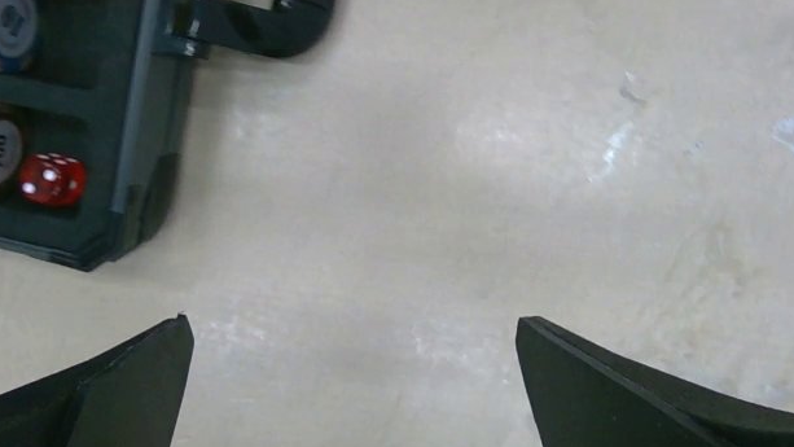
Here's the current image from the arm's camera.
What left-right shift would put the TCP in line with the red die at pixel (x=53, y=172)? No need to be exact.
Answer:
Left: 5 inches
Given the gripper's current pointing direction, how far ahead of the fingertips is the red die at pixel (x=53, y=172)? No need to be exact.
Answer:
3 inches
